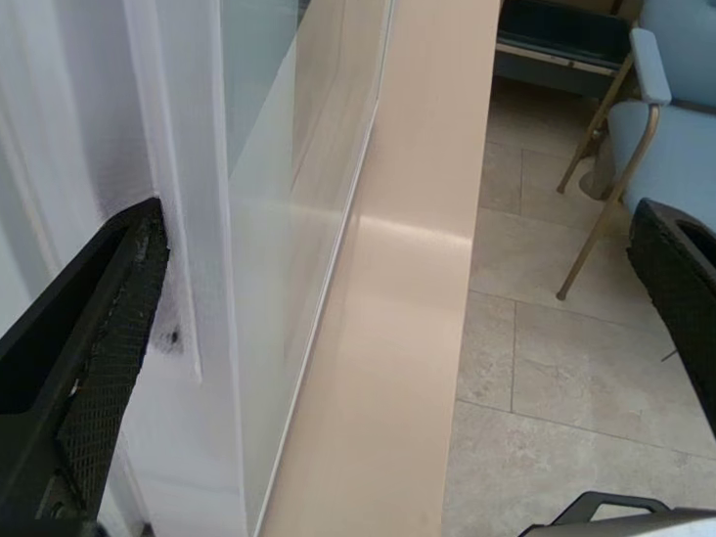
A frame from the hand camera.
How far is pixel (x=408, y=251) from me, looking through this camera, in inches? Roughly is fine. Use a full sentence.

Seen from the camera, pixel (x=408, y=251) lies at a depth of 18 in.

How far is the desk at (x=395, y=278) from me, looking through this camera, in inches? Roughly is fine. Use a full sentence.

Seen from the camera, the desk at (x=395, y=278) lies at a depth of 18 in.

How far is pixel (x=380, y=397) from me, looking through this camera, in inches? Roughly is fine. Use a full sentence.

Seen from the camera, pixel (x=380, y=397) lies at a depth of 15 in.

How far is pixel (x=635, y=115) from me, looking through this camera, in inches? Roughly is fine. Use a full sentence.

Seen from the camera, pixel (x=635, y=115) lies at a depth of 56 in.

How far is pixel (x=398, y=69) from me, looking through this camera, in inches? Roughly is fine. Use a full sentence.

Seen from the camera, pixel (x=398, y=69) lies at a depth of 25 in.

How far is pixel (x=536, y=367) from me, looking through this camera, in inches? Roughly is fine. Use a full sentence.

Seen from the camera, pixel (x=536, y=367) lies at a depth of 59 in.

